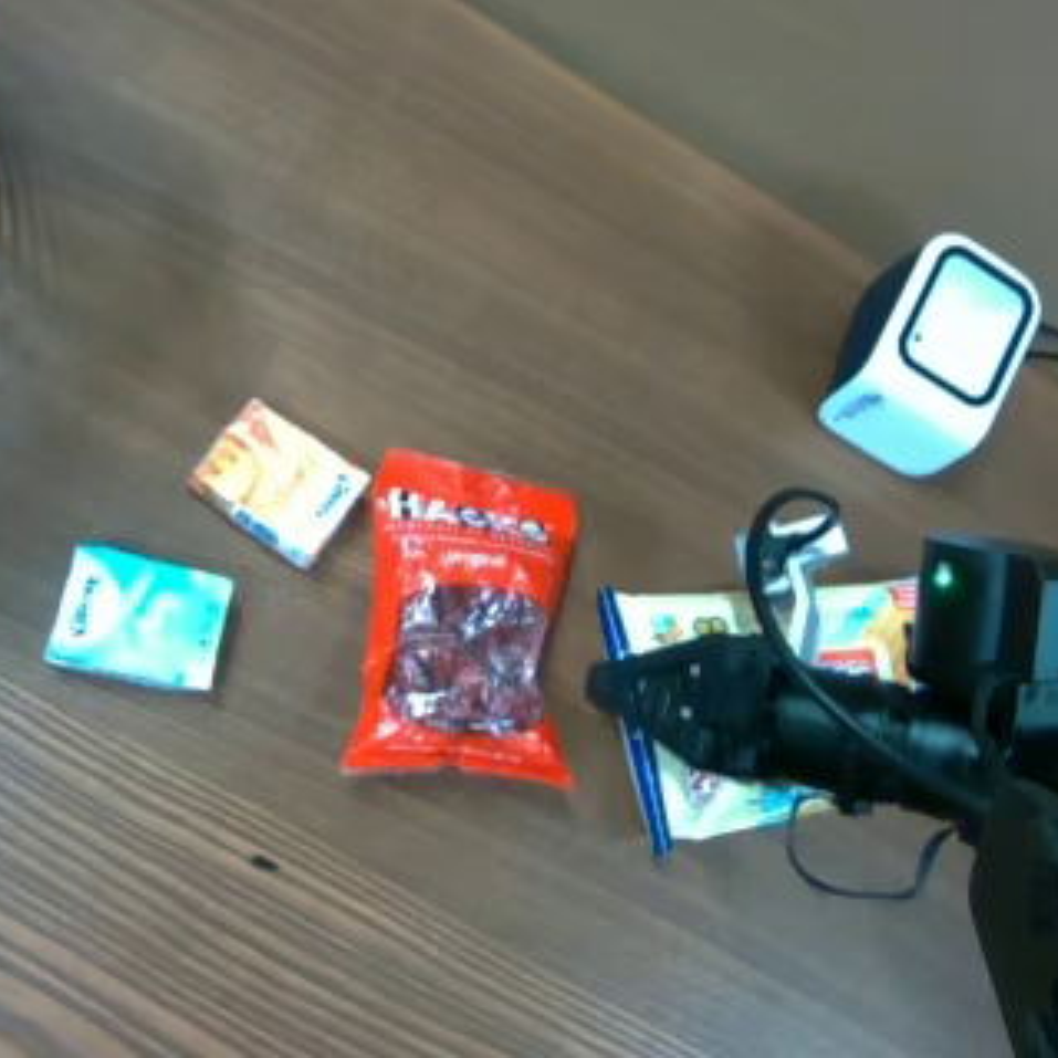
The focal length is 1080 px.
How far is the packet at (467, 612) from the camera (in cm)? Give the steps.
Real span ≈ 15.4 cm
Edge pixels: (458, 767), (476, 469)
Span in pixels = sqrt((476 - 458)^2 + (767 - 469)^2) = 299 px
Depth = focal length * real span / span in pixels = 1080 * 15.4 / 299 = 55.6 cm
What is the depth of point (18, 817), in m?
0.468
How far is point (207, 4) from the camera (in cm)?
63.9
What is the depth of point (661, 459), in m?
0.632
